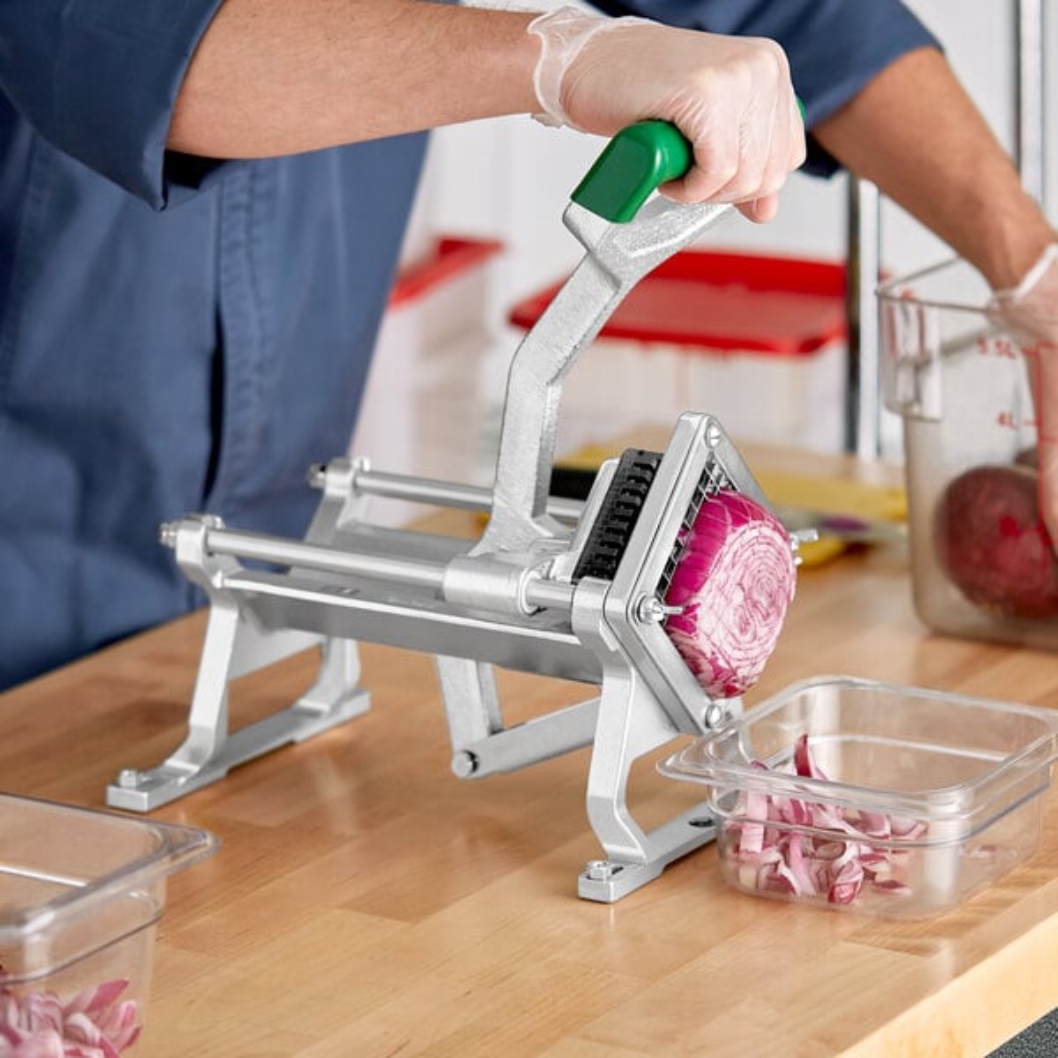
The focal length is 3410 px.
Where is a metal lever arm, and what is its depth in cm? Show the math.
Pixel: (563, 350)
Opposite edges: (475, 551), (662, 166)
Size in pixels = sqrt((662 - 475)**2 + (551 - 166)**2) = 428 px
Real size ~ 21.4 cm
Depth = focal length * real size / size in pixels = 3410 * 21.4 / 428 = 170.5 cm
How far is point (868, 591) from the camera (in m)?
2.18
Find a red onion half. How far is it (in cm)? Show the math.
Pixel: (730, 593)
Opposite edges: (718, 697), (741, 494)
Size in pixels = sqrt((741 - 718)**2 + (697 - 494)**2) = 204 px
Real size ~ 10.2 cm
Depth = focal length * real size / size in pixels = 3410 * 10.2 / 204 = 170.5 cm
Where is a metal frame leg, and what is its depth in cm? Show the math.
Pixel: (258, 736)
Opposite edges: (110, 803), (350, 640)
Size in pixels = sqrt((350 - 110)**2 + (803 - 640)**2) = 290 px
Real size ~ 15.7 cm
Depth = focal length * real size / size in pixels = 3410 * 15.7 / 290 = 184.6 cm
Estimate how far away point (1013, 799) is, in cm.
167.4
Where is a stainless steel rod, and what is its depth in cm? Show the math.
Pixel: (362, 565)
Opposite edges: (207, 540), (570, 600)
Size in pixels = sqrt((570 - 207)**2 + (600 - 540)**2) = 368 px
Real size ~ 18.9 cm
Depth = focal length * real size / size in pixels = 3410 * 18.9 / 368 = 175.1 cm
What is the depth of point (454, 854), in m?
1.75
